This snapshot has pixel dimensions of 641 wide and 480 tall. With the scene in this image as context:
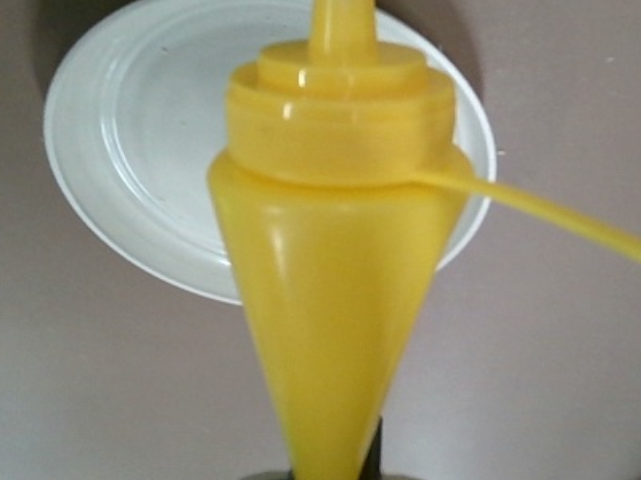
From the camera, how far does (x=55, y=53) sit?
10.81 inches

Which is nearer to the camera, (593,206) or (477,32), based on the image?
(477,32)

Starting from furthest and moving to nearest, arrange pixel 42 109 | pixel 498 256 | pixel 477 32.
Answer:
1. pixel 498 256
2. pixel 42 109
3. pixel 477 32

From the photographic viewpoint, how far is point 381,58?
10.6 cm

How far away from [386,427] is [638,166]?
35.7cm

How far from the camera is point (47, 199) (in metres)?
0.349

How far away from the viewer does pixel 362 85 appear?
0.102 meters

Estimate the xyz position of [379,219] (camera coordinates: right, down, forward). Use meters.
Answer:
(0.010, -0.004, 0.105)

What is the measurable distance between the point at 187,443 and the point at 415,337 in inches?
10.84

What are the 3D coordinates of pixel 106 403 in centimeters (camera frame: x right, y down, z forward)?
(-17.6, 13.6, 54.0)

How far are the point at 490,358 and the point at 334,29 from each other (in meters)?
0.415

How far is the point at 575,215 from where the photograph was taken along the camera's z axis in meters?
0.334

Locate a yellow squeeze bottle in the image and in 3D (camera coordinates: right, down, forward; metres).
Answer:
(336, 254), at (0.003, 0.002, 0.106)

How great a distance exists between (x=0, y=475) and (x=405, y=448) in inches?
16.24

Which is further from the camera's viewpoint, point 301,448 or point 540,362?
point 540,362

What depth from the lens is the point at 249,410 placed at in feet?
1.795

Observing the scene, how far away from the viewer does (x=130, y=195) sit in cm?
32.6

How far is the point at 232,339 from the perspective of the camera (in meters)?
0.458
